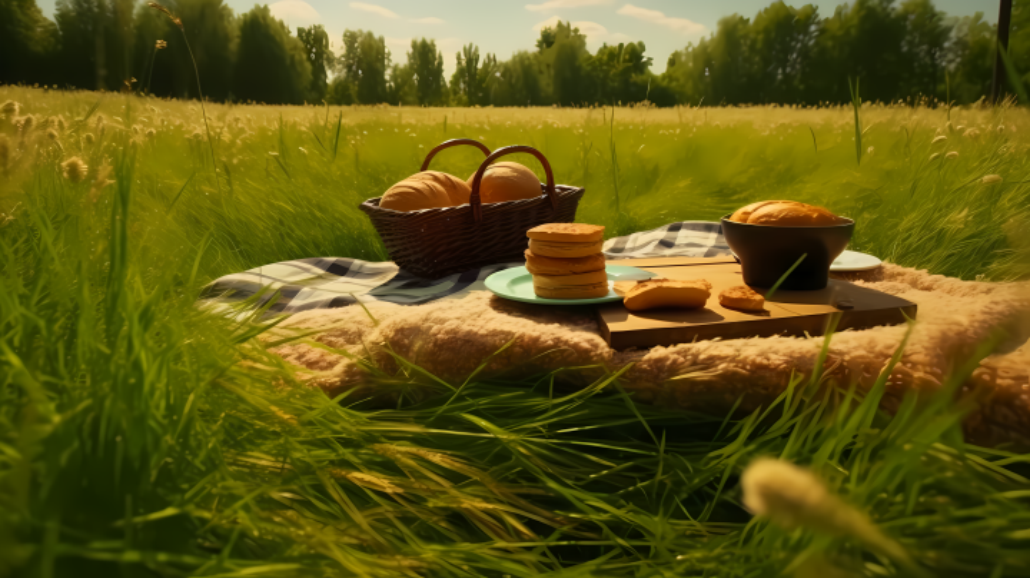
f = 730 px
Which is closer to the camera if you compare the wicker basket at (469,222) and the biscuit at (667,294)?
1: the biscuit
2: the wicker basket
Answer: 1
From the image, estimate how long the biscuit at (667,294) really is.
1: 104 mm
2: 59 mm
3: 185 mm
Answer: 1
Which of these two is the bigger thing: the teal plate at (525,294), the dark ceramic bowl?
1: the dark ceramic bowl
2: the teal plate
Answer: 2
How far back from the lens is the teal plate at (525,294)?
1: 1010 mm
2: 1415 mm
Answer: 1
